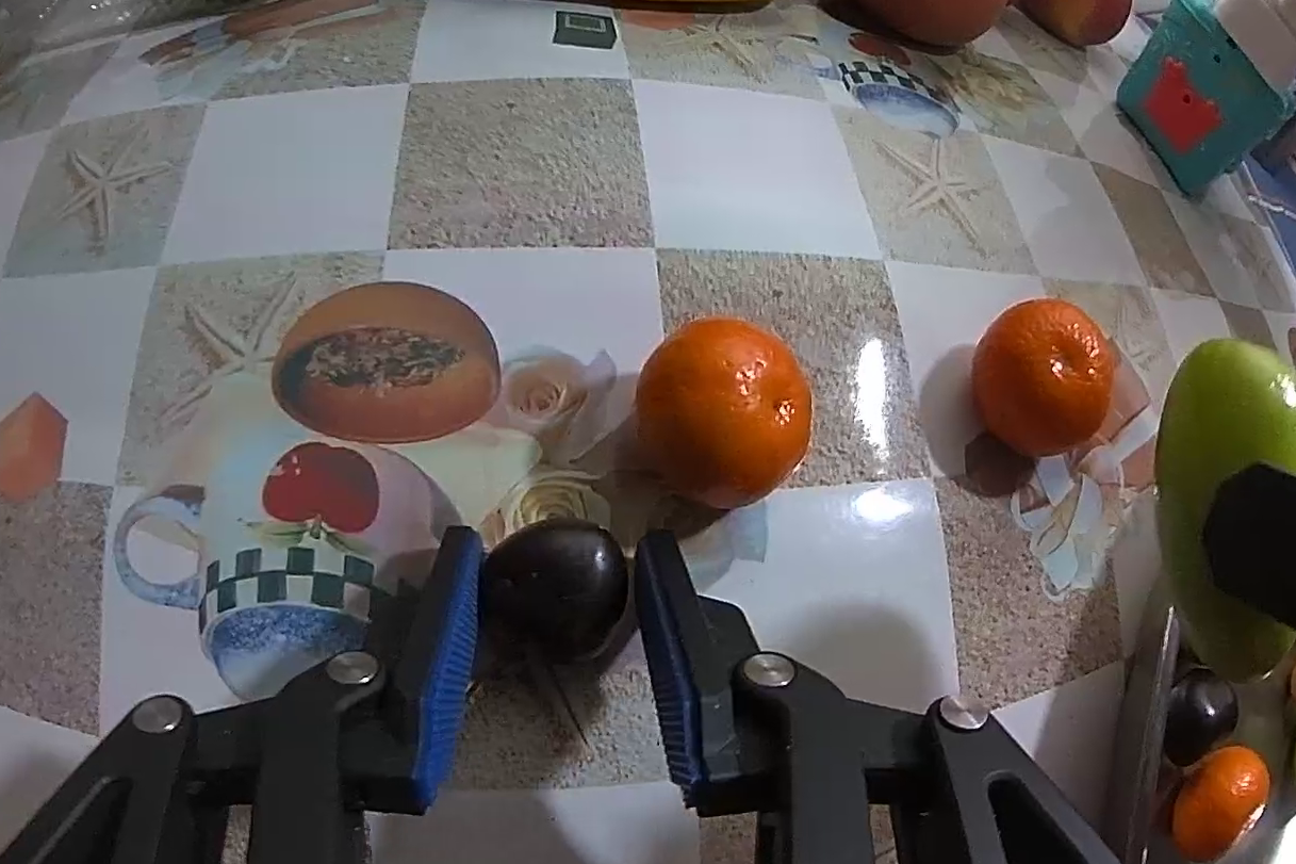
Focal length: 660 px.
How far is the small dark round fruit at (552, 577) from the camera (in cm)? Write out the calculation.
True size ~ 2.6 cm
Opposite edges: (502, 542), (616, 622)
Size in the image = sqrt((616 - 502)**2 + (622 - 542)**2) = 139 px
Depth = focal length * true size / size in the image = 660 * 2.6 / 139 = 12.3 cm
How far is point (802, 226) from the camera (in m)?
0.168
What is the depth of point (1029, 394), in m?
0.125
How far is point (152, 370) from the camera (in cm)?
14.4
